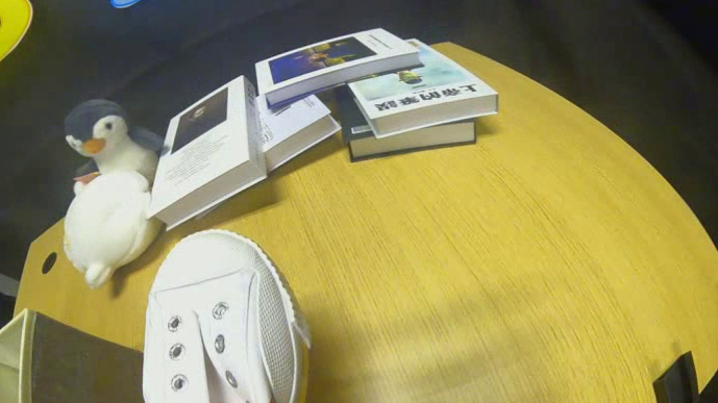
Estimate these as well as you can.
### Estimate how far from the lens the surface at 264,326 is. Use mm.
Along the camera's viewing axis, the surface at 264,326 is 128 millimetres out.

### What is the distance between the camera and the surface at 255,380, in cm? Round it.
The surface at 255,380 is at a depth of 11 centimetres.

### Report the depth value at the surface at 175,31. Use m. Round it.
Relative to the camera, the surface at 175,31 sits at a depth of 0.52 metres.

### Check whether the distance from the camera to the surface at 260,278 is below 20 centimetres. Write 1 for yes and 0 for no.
1

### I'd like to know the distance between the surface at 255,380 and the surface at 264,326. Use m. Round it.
From the surface at 255,380 to the surface at 264,326 it is 0.03 metres.

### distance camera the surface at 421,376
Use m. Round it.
The distance from the camera to the surface at 421,376 is 0.25 metres.

